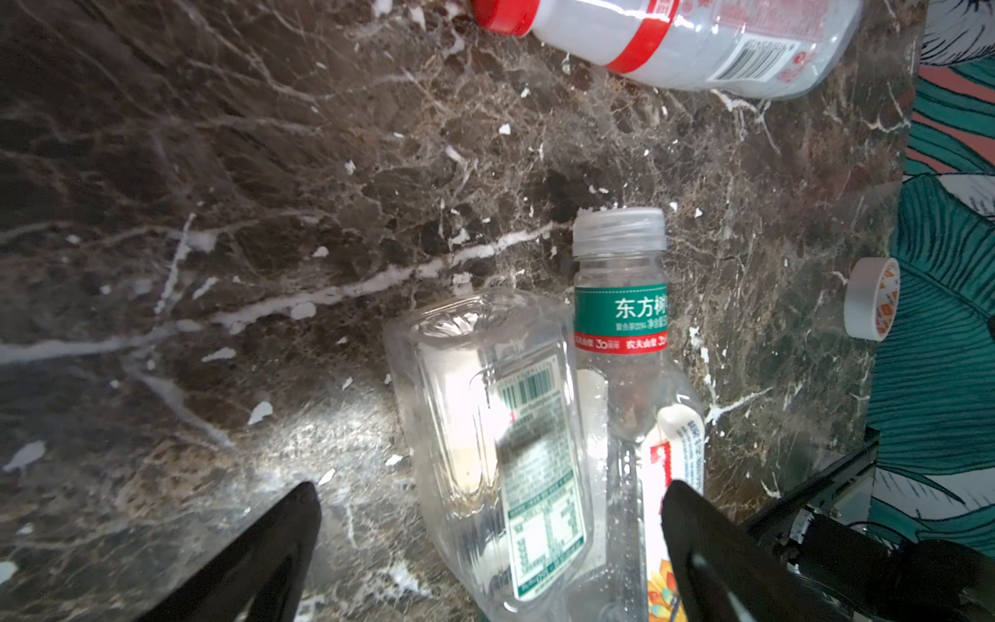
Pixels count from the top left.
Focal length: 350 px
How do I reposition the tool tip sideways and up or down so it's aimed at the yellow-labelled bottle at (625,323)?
Right: 0.060 m, up: 0.013 m
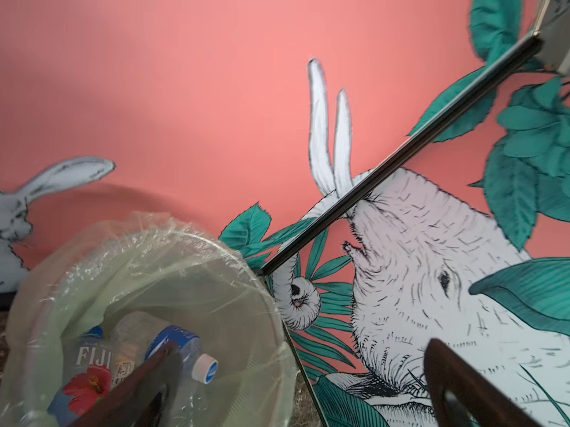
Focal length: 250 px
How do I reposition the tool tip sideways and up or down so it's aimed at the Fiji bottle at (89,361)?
Left: 0.246 m, down: 0.190 m
